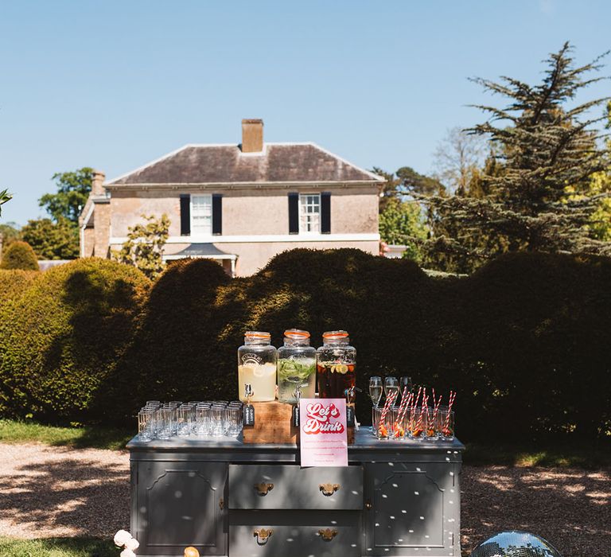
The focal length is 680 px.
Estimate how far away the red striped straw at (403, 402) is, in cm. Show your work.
Opposite edges: (403, 386), (403, 419)
Real size ≈ 21.9 cm
Apparent size = 419 − 386 = 33 px
Depth = focal length × real size / apparent size = 680 × 21.9 / 33 = 451.3 cm
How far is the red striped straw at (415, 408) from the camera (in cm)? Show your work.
Opposite edges: (418, 388), (417, 429)
Real size ≈ 27.2 cm
Apparent size = √((418 − 417)² + (429 − 388)²) = 41 px
Depth = focal length × real size / apparent size = 680 × 27.2 / 41 = 451.1 cm
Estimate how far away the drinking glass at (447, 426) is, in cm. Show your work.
Opposite edges: (446, 410), (446, 440)
Real size ≈ 19.7 cm
Apparent size = 440 − 410 = 30 px
Depth = focal length × real size / apparent size = 680 × 19.7 / 30 = 446.5 cm
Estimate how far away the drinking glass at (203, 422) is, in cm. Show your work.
Opposite edges: (202, 402), (202, 437)
Real size ≈ 23.5 cm
Apparent size = 437 − 402 = 35 px
Depth = focal length × real size / apparent size = 680 × 23.5 / 35 = 456.6 cm
